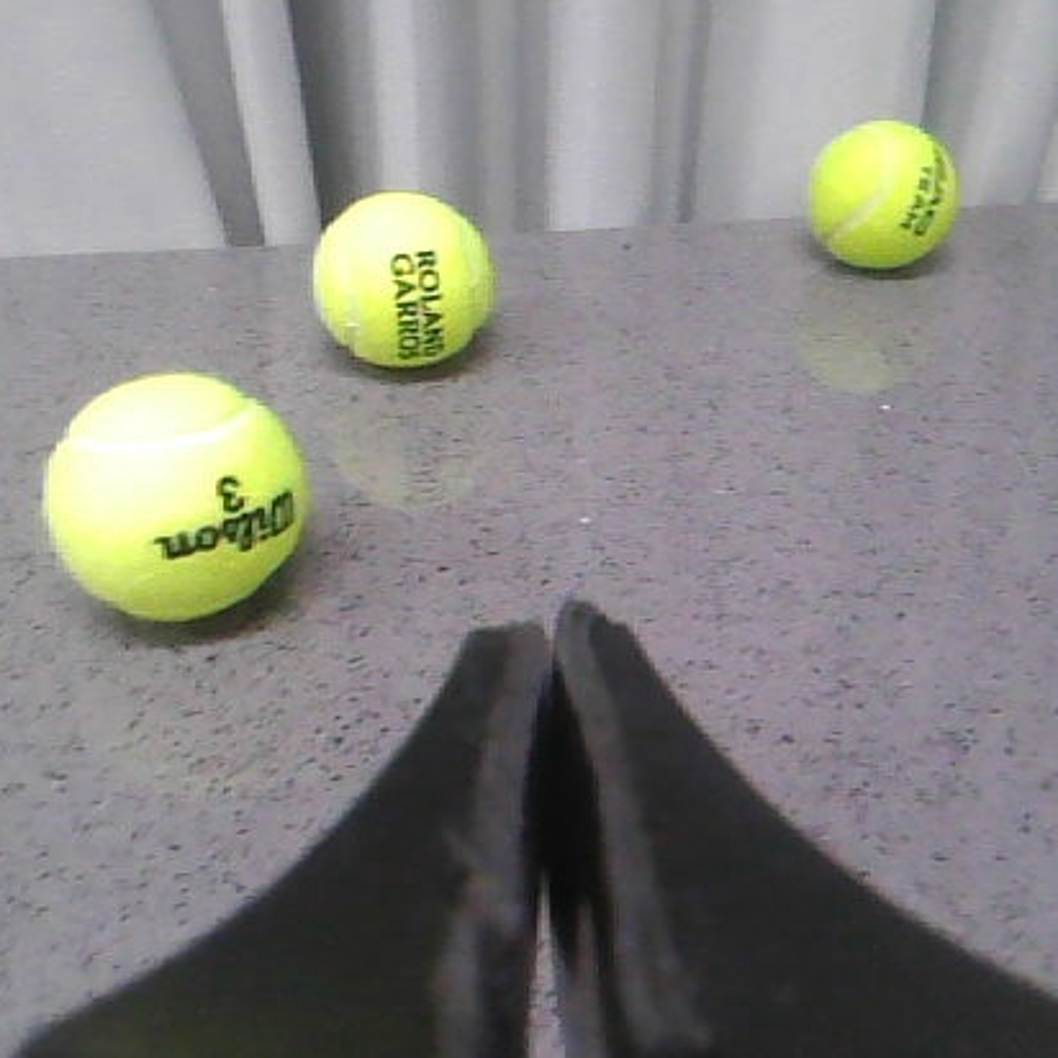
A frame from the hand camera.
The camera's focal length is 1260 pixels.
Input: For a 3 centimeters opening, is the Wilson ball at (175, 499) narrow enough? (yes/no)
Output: no
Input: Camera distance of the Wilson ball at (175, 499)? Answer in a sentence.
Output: The camera is separated from the Wilson ball at (175, 499) by 31.7 centimeters.
